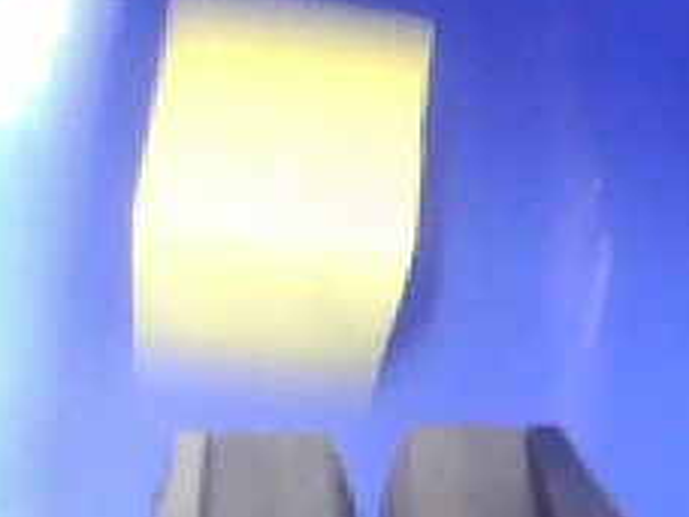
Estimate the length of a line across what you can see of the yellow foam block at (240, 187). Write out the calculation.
Actual size ≈ 6.0 cm
Opposite edges: (140, 173), (421, 213)
Size in the image = √((421 − 140)² + (213 − 173)²) = 284 px
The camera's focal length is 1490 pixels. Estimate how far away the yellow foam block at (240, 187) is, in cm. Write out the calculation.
Depth = focal length × actual size ÷ size in the image = 1490 × 6.0 ÷ 284 = 31.5 cm
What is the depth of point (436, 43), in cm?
41.6
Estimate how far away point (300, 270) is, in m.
0.32
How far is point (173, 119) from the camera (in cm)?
32.2
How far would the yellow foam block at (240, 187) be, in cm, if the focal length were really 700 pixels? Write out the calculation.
Depth = focal length × actual size ÷ size in the image = 700 × 6.0 ÷ 284 = 14.8 cm
